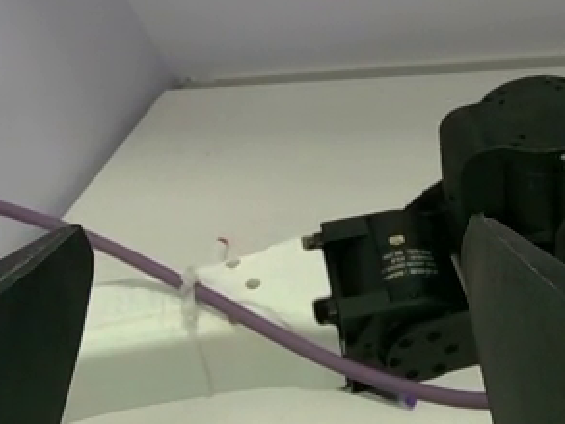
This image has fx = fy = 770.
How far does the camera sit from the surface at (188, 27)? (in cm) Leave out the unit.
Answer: 110.1
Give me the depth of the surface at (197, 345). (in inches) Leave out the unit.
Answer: 13.8
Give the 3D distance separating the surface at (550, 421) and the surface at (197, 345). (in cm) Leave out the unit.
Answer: 26.1
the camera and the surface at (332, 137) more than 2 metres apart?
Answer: nope
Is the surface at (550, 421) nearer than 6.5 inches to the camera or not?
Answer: yep
